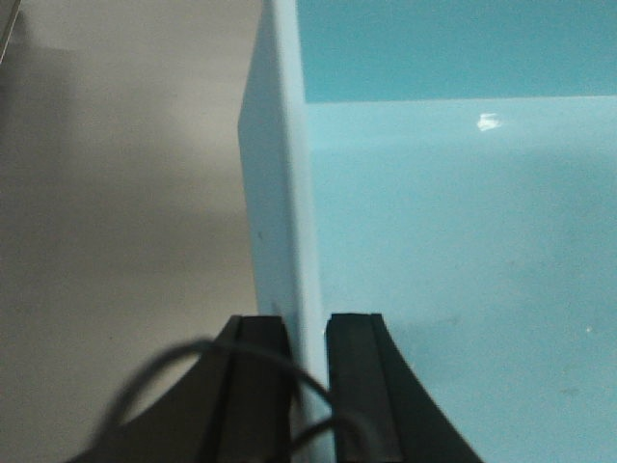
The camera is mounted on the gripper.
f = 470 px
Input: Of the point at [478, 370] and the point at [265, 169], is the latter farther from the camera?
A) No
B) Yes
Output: A) No
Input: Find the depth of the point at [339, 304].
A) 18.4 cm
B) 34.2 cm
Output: A) 18.4 cm
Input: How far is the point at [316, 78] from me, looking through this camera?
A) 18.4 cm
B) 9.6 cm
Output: A) 18.4 cm
